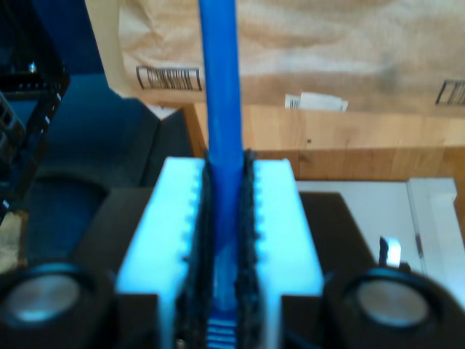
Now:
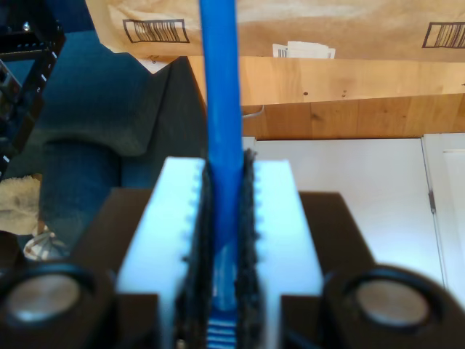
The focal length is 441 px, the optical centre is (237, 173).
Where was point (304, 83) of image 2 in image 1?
[308, 132]
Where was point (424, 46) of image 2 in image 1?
[437, 103]
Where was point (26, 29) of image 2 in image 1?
[32, 70]
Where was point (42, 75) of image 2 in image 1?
[46, 117]
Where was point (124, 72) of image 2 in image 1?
[119, 110]
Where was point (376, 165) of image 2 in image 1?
[363, 207]
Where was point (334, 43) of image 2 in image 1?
[347, 97]
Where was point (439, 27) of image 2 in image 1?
[454, 85]
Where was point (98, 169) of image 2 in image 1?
[87, 208]
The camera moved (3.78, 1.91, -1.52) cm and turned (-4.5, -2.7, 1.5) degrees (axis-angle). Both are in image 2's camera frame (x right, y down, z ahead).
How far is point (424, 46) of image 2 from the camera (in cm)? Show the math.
Match in image 1: (437, 103)
Lens distortion: small
Without the rotation = (437, 103) rotated by (4.5, 2.7, -1.5) degrees = (464, 59)
Shift in x = 464 - 424 = 40 px
Pixels from centre = 464 - 237 = 227 px
Depth = (focal length * move right - pixels from centre * move ahead) / shift = (441 * 3.78 - 227 * (-1.52)) / 40 = (1666.98 - (-345.04)) / 40 = 2012.02 / 40 = 50.3 cm
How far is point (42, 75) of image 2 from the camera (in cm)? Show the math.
Match in image 1: (46, 117)
Lens distortion: small
Without the rotation = (46, 117) rotated by (4.5, 2.7, -1.5) degrees = (66, 88)
Shift in x = 66 - 42 = 24 px
Pixels from centre = 66 - 237 = -171 px
Depth = (focal length * move right - pixels from centre * move ahead) / shift = (441 * 3.78 - (-171) * (-1.52)) / 24 = (1666.98 - 259.92) / 24 = 1407.06 / 24 = 58.6 cm
